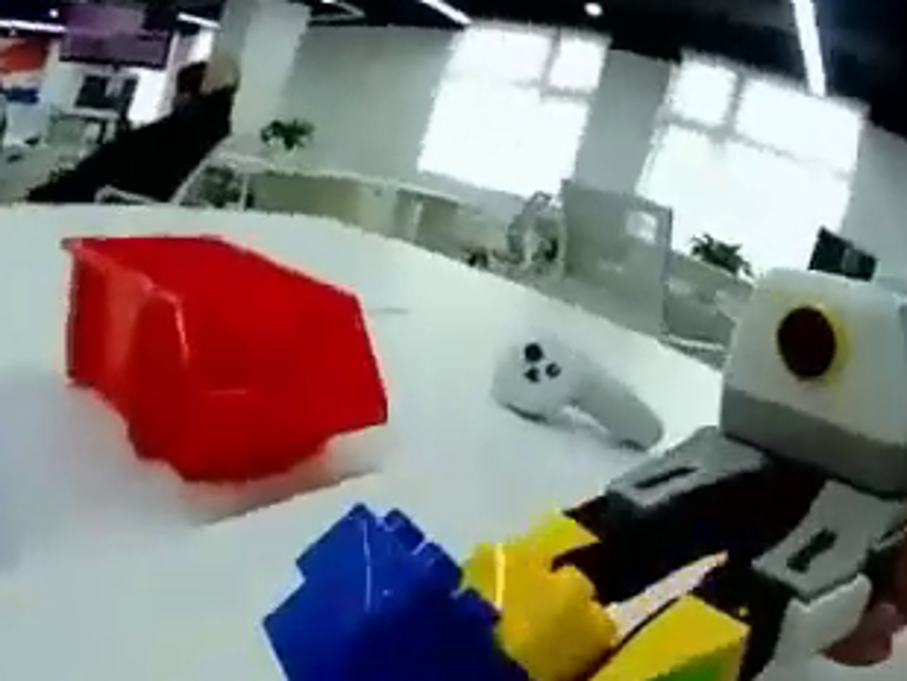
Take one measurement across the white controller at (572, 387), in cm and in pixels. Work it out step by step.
Actual size ≈ 11.8 cm
Edges: (496, 366), (649, 409)
Apparent size = √((649 − 496)² + (409 − 366)²) = 159 px
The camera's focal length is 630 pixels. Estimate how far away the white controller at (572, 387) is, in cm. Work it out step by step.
Distance from the camera = focal length × actual size ÷ apparent size = 630 × 11.8 ÷ 159 = 46.8 cm
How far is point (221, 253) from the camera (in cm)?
36.9
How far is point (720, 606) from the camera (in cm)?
13.0
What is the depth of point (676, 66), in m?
3.286
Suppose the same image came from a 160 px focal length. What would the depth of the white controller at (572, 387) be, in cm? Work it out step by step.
Distance from the camera = focal length × actual size ÷ apparent size = 160 × 11.8 ÷ 159 = 11.9 cm
